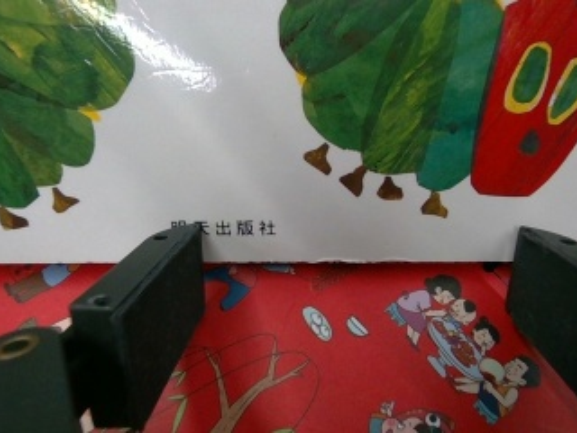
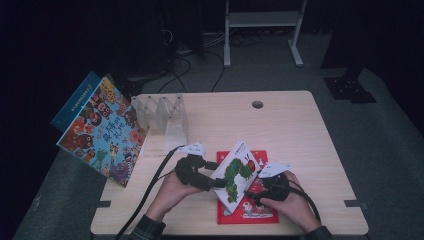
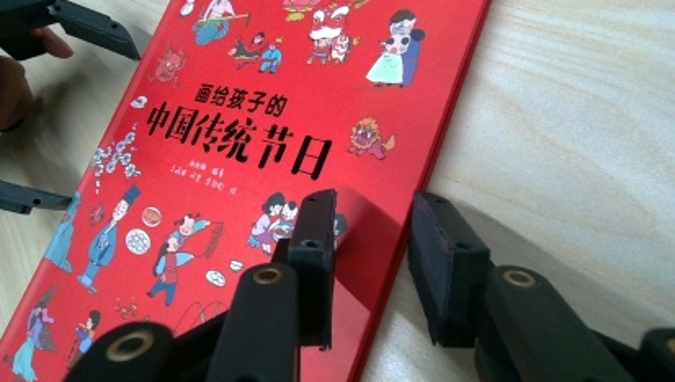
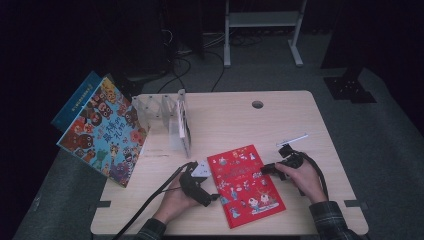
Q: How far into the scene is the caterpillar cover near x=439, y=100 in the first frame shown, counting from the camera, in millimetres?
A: Roughly 77 millimeters from the viewpoint.
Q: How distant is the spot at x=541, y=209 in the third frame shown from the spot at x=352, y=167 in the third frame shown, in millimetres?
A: Close to 55 millimeters.
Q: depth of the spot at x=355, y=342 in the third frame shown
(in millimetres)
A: Roughly 99 millimeters from the viewpoint.
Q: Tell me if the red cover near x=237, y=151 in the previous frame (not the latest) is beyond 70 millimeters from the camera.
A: Yes
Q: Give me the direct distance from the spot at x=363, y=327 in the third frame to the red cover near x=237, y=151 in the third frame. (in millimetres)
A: I get 86 millimeters.
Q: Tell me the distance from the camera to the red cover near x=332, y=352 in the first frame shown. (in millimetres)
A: Roughly 92 millimeters from the viewpoint.
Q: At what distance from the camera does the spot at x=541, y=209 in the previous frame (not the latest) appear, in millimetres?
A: It's roughly 100 millimeters from the lens.
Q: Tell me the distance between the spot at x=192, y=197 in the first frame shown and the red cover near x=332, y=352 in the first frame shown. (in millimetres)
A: Straight line: 48 millimeters.
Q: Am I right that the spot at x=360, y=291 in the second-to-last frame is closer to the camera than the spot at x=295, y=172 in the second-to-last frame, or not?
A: Yes
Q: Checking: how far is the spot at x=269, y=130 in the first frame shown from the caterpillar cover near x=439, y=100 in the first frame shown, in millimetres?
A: Around 35 millimeters.
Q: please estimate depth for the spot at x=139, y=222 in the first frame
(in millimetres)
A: Close to 88 millimeters.
